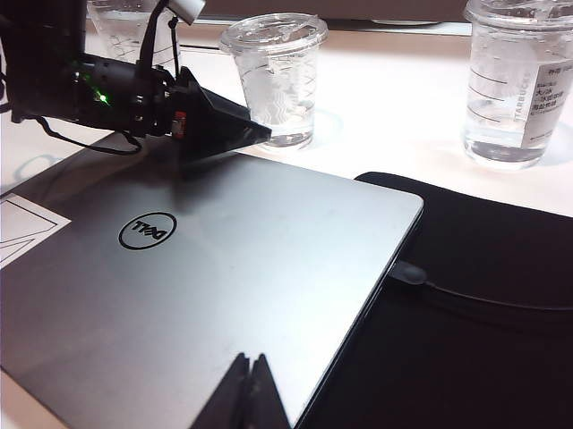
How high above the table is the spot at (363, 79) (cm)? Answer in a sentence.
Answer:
It's 0.0 cm up.
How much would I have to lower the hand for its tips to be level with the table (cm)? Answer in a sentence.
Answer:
The drop is 11.7 cm.
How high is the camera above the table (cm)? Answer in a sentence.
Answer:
It's 20.4 cm up.
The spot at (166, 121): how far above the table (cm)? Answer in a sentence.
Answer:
Its height is 7.1 cm.
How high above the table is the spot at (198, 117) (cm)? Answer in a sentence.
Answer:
It's 7.0 cm up.
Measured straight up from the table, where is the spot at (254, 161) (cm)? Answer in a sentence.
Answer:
Its height is 2.5 cm.
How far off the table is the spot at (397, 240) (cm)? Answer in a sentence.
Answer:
It's 2.4 cm up.
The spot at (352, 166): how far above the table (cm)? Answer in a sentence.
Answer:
It's 0.0 cm up.
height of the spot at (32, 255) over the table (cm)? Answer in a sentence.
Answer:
It's 2.2 cm up.
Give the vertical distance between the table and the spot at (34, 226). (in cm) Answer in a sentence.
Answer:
Its height is 2.2 cm.
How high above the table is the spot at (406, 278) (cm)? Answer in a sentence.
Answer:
Its height is 2.0 cm.
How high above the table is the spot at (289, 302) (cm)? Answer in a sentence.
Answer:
It's 2.3 cm up.
